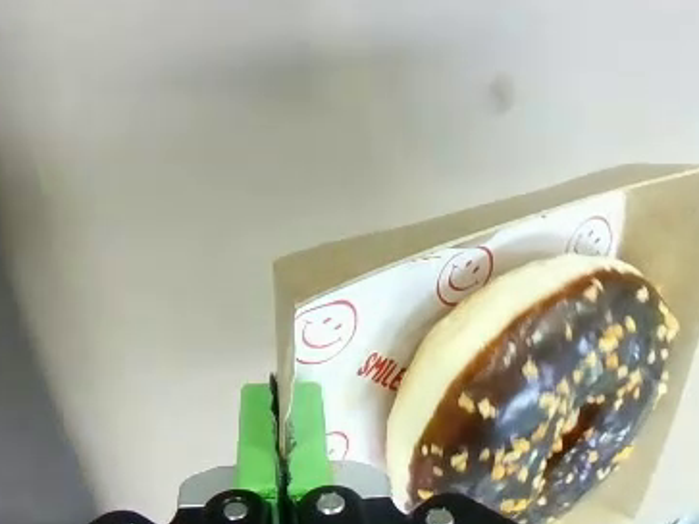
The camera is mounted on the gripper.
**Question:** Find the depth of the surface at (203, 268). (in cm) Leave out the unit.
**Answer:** 35.1

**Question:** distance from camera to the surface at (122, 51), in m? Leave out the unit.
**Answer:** 0.302

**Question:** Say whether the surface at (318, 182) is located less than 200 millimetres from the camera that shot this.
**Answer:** no

